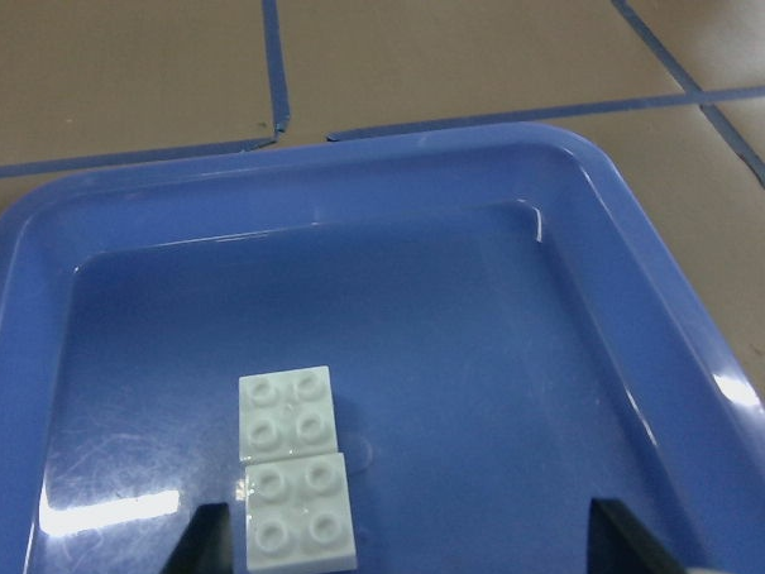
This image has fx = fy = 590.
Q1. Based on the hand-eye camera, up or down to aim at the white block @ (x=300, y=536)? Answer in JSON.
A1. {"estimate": "down"}

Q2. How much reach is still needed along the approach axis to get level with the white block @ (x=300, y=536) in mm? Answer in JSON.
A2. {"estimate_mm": 18}

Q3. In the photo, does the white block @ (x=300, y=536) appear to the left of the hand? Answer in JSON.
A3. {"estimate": true}

